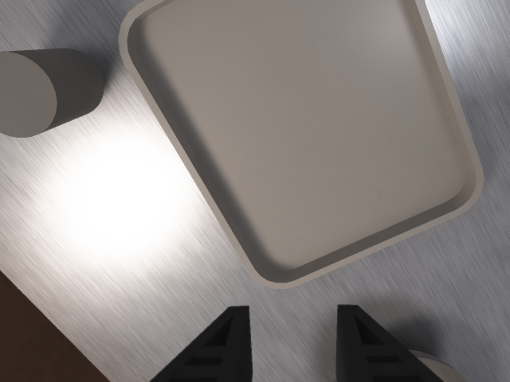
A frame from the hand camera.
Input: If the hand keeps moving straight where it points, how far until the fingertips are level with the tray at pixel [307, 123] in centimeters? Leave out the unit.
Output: 31.0
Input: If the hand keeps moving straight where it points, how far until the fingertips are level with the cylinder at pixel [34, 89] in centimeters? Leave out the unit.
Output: 22.3
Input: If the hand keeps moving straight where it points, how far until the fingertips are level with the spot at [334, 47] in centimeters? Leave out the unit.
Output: 31.1
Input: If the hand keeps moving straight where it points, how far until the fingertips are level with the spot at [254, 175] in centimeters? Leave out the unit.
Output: 30.9
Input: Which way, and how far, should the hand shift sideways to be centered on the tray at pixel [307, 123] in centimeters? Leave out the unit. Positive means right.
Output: 1.5
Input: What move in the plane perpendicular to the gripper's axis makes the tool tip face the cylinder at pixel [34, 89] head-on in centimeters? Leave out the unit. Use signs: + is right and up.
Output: -17.1, 2.1
